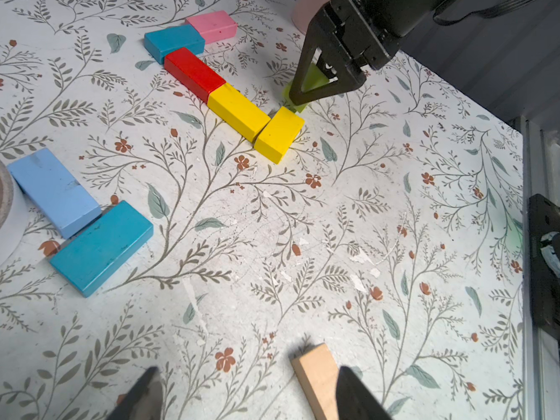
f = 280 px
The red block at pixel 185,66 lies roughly 283 mm from the fingertips.
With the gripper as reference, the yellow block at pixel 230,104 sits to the left.
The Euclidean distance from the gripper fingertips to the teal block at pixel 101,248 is 135 mm.
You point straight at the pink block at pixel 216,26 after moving 37 mm left and 130 mm up.
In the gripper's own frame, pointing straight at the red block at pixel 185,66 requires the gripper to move up.
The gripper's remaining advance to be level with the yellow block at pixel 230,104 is 237 mm.
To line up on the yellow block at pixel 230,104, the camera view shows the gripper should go up.
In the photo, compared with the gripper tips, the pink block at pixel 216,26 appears higher.
